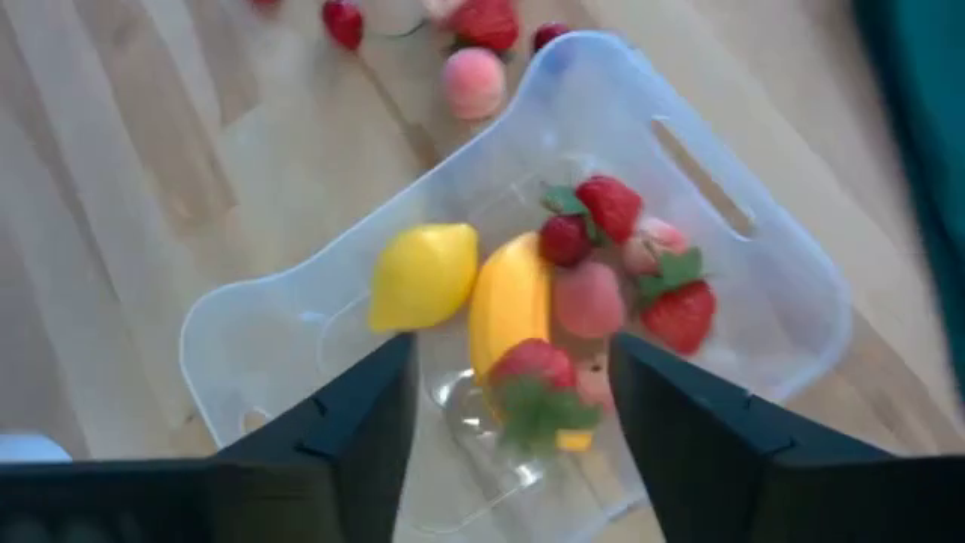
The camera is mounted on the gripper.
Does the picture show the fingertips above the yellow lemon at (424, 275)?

No.

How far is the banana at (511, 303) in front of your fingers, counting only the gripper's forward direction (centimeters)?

9.3 centimeters in the pointing direction.

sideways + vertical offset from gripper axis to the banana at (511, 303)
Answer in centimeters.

Shift 0.2 centimeters to the right and 2.9 centimeters down.

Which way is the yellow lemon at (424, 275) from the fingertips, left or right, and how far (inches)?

Estimate: 1.4 inches to the left.

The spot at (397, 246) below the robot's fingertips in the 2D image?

No.

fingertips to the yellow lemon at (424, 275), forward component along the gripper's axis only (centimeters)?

Around 10.1 centimeters to go.

